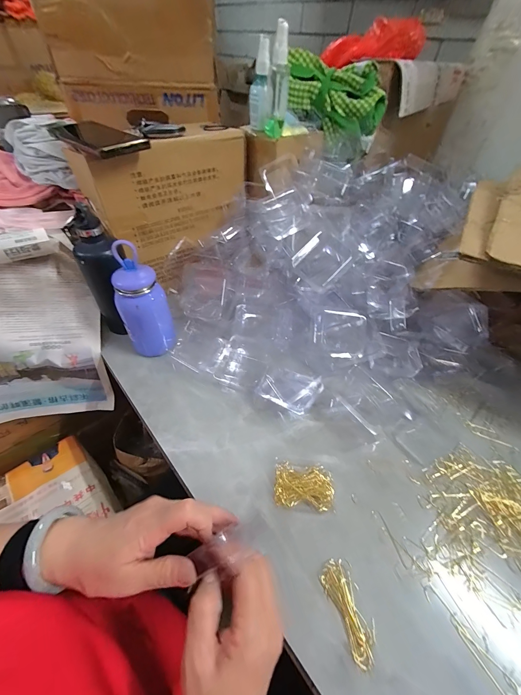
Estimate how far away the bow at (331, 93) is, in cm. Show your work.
Edges: (364, 61), (365, 150)
True span ≈ 17.3 cm
Span in the image = √((365 − 364)² + (150 − 61)²) = 89 px
Focal length ≈ 270 px
Depth = focal length × true span ÷ span in the image = 270 × 17.3 ÷ 89 = 52.5 cm
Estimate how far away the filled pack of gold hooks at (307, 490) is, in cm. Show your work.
Edges: (273, 487), (333, 487)
True span ≈ 7.6 cm
Span in the image = 333 − 273 = 60 px
Depth = focal length × true span ÷ span in the image = 270 × 7.6 ÷ 60 = 34.2 cm
